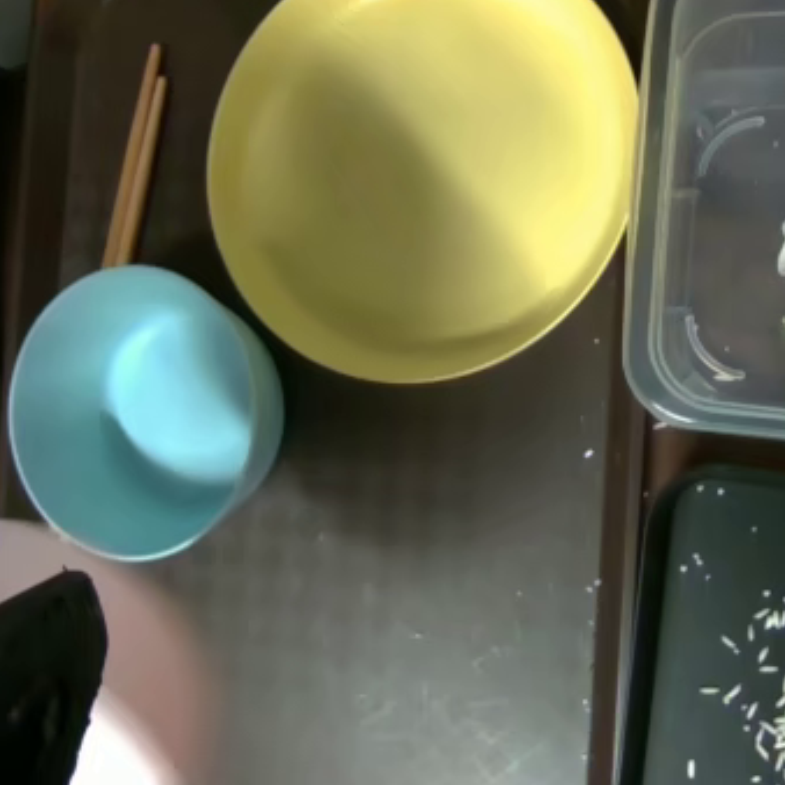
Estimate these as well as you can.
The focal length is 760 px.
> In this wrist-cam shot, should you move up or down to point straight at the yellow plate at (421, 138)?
up
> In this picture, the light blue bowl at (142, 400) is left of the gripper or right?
left
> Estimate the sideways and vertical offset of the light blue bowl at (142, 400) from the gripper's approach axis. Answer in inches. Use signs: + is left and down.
(6.0, 3.6)
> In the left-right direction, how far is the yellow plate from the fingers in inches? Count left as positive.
0.8
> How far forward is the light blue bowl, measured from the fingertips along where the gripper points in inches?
9.6
